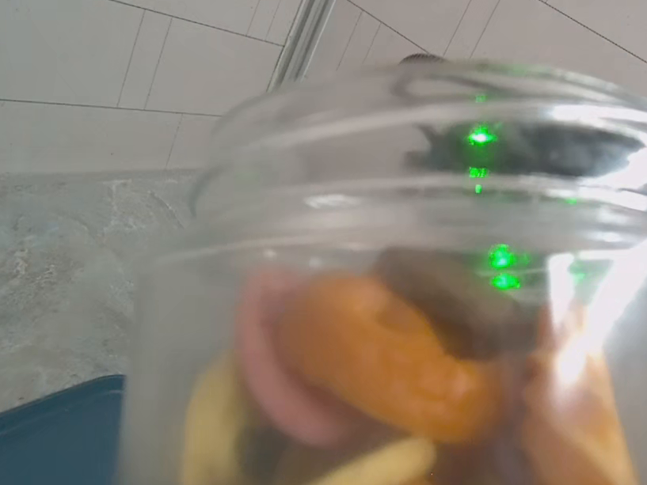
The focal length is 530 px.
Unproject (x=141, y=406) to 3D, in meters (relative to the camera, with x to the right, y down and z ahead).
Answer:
(-0.024, 0.022, 0.085)

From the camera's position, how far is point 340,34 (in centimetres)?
80.7

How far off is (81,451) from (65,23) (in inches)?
15.87

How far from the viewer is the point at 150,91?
0.72m

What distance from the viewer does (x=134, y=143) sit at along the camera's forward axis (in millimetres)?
748

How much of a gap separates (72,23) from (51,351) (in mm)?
323

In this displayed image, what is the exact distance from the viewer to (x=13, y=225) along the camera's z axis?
572 millimetres

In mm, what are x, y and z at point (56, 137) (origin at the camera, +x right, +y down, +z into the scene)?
(-284, -113, 669)

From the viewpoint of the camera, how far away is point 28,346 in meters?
0.47

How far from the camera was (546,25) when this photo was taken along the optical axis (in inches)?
25.04

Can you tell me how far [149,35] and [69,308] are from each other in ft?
1.05

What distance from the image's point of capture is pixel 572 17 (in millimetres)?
617

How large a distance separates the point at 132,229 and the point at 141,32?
21.4 cm

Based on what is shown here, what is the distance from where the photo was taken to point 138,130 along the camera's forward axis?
740mm

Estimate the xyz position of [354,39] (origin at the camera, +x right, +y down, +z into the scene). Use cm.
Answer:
(5.1, -28.6, 79.5)

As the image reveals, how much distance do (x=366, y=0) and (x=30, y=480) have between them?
657 mm

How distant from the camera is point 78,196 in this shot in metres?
0.65
